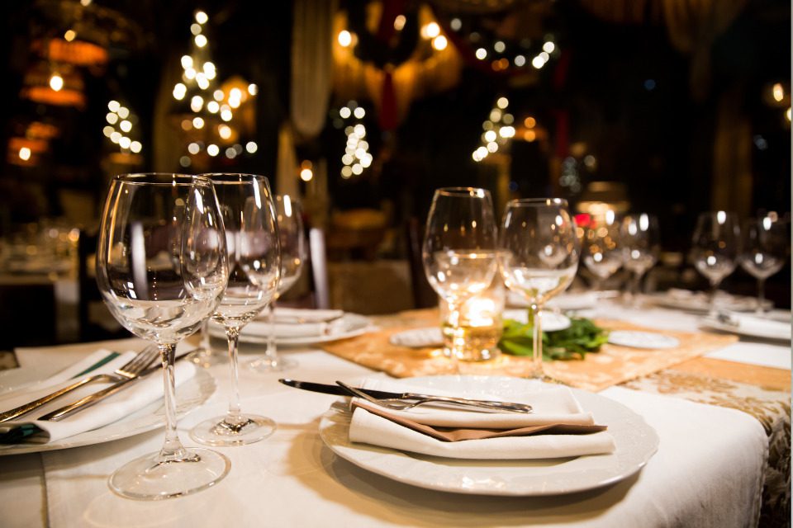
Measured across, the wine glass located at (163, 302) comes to 8.7 cm.
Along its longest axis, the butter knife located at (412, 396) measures 21.2 cm.
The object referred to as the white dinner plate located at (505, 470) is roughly 23.5 cm long.
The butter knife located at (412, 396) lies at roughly 57.4 cm from the camera.
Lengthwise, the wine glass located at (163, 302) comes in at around 24.6 cm.
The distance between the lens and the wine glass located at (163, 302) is 51.4 cm.
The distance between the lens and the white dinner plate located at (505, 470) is 47.6 cm.
